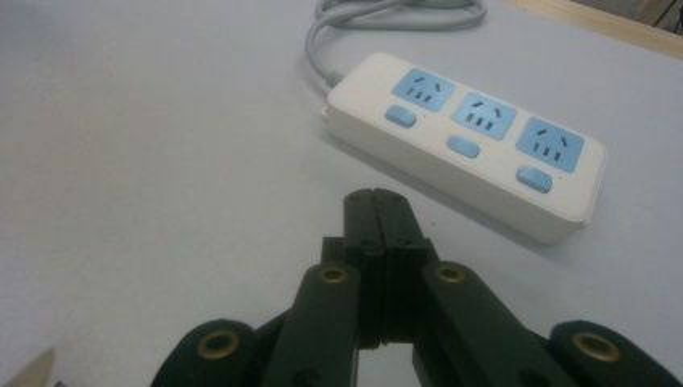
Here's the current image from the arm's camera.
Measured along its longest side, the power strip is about 16.3 cm.
